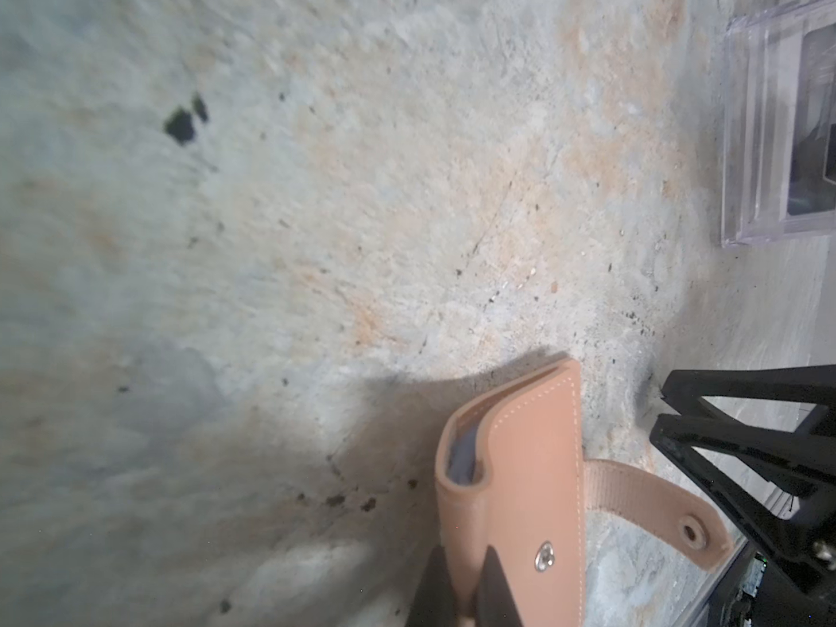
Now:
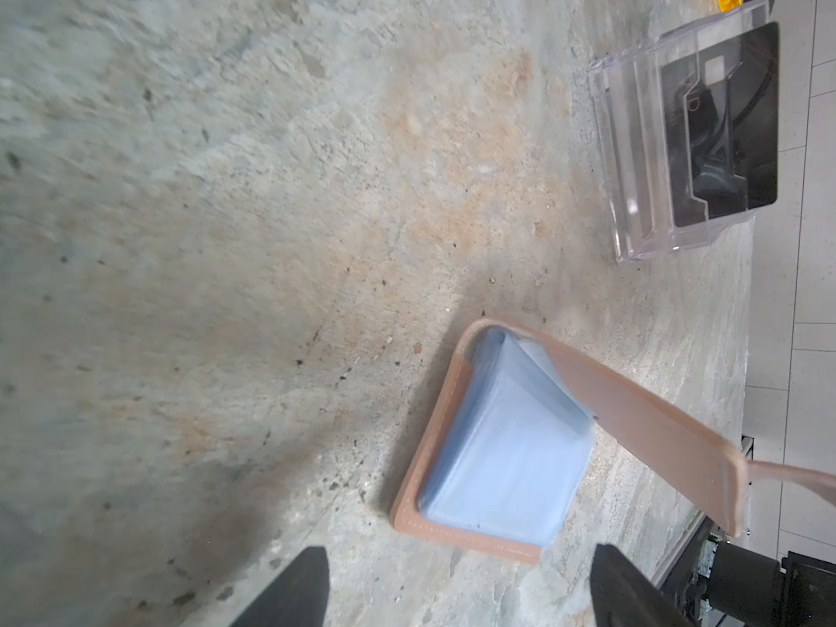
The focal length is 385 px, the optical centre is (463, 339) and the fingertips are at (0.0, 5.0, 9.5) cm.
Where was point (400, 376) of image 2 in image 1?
[537, 313]
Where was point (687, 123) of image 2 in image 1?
[828, 97]
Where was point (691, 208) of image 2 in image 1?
[819, 192]
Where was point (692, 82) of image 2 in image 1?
out of view
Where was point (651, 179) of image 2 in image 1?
[771, 158]
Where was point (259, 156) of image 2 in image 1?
[455, 35]
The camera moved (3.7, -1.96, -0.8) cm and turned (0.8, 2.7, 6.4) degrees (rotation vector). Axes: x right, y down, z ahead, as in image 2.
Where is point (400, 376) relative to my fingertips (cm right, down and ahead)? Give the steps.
Match in image 1: (537, 313)
Lens distortion: small
Without the rotation = (537, 313) rotated by (-0.8, -2.7, -6.4) degrees = (515, 312)
Parallax in x = 515 − 400 = 115 px
Pixels from centre = 515 − 463 = 52 px
Depth = (focal length × move right − pixels from centre × move ahead) / parallax = (385 × 3.7 − 52 × (-0.8)) / 115 = (1424.5 − (-41.6)) / 115 = 1466.1 / 115 = 12.7 cm
Right of the camera = (x − centre x) × depth / focal length = (400 − 463) × 12.7 / 385 = -2.1 cm
Down from the camera = (y − centre y) × depth / focal length = (376 − 339) × 12.7 / 385 = 1.2 cm
From the fingertips = (right, down, depth) − fingertips = (-2.1, 1.2, 12.7) − (0.0, 5.0, 9.5) = (-2.1, -3.8, 3.2) cm
Would closing now pinch that exact spot? no
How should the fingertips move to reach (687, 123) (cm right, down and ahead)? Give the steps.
Match in image 1: (828, 97)
Lens distortion: small
Without the rotation = (828, 97) rotated by (-0.8, -2.7, -6.4) degrees = (765, 78)
Parallax in x = 765 − 687 = 78 px
Pixels from centre = 765 − 463 = 302 px
Depth = (focal length × move right − pixels from centre × move ahead) / parallax = (385 × 3.7 − 302 × (-0.8)) / 78 = (1424.5 − (-241.6)) / 78 = 1666.1 / 78 = 21.4 cm
Right of the camera ≈ 12.6 cm
Down from the camera ≈ -11.4 cm
From the fingertips = (right, down, depth) − fingertips = (12.6, -11.4, 21.4) − (0.0, 5.0, 9.5) = (12.6, -16.4, 11.9) cm
Would closing now pinch that exact spot? no
